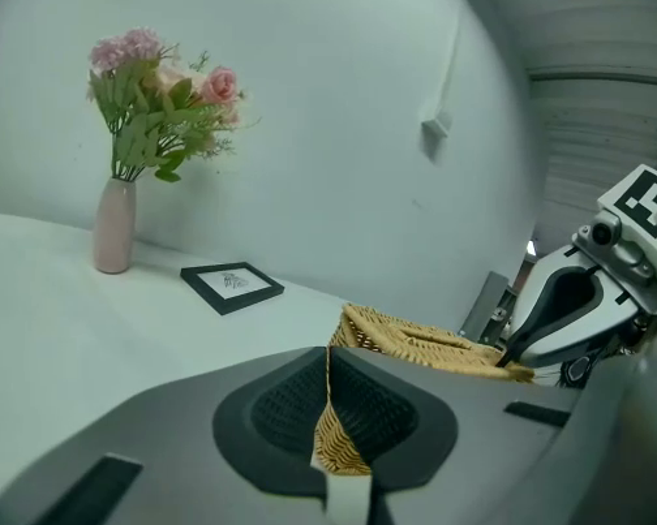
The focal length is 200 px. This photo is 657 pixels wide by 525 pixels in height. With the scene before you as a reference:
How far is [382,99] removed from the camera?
416mm

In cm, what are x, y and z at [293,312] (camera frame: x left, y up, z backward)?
(6.3, -9.1, -35.3)

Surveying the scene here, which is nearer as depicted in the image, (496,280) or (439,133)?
(439,133)

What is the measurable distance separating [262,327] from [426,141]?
67.7 cm

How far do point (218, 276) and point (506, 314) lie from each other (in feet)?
6.986

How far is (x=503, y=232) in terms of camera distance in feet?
3.497

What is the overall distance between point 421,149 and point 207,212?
617 mm

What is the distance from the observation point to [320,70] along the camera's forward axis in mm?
332

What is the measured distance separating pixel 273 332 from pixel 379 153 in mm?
491

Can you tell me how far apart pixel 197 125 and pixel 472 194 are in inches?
38.58

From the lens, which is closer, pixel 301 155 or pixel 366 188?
pixel 301 155

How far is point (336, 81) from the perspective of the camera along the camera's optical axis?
355 mm

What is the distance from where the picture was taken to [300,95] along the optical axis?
341 mm

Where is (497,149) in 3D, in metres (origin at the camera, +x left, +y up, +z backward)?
(-0.872, 0.574, -0.736)

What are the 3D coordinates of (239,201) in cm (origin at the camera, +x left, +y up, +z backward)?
(18.5, 12.6, -37.5)

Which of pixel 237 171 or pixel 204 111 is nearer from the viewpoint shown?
pixel 204 111

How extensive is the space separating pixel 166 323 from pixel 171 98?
0.264m

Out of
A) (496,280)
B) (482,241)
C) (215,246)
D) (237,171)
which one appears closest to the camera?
(237,171)

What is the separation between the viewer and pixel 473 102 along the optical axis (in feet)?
1.839

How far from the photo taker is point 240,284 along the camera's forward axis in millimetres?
336

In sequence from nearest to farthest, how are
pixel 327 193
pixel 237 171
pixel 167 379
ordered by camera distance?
pixel 167 379
pixel 237 171
pixel 327 193

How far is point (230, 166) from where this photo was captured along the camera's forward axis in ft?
1.121

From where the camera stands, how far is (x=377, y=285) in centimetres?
63.6
